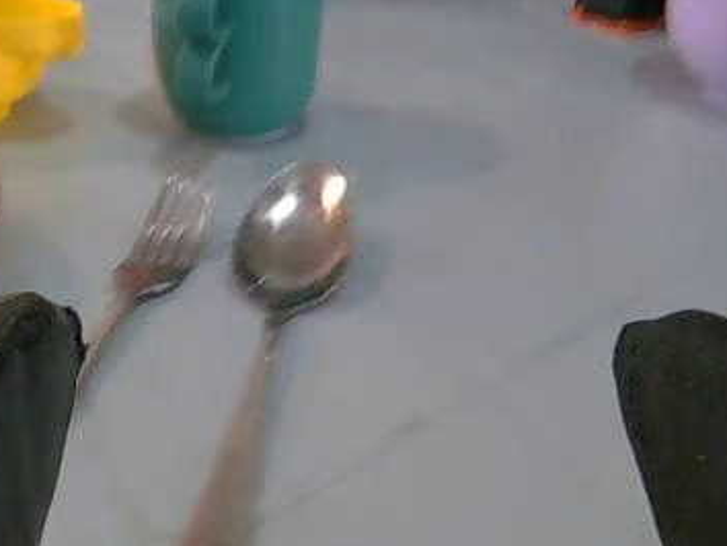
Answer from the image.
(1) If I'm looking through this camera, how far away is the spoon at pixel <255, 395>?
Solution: Roughly 23.5 cm
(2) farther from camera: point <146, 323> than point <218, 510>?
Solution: Yes
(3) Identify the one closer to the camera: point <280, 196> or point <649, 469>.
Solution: Point <649, 469>
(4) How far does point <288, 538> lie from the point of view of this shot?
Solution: Roughly 19.4 cm
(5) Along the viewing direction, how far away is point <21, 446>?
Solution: Roughly 7.7 cm
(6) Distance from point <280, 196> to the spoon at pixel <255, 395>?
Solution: Roughly 7.9 cm
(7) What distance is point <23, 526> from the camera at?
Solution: Roughly 7.8 cm
